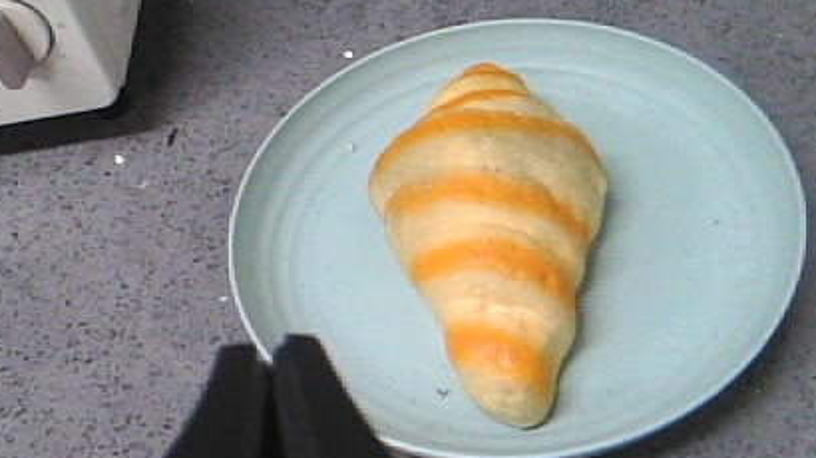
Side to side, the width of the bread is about 73mm.
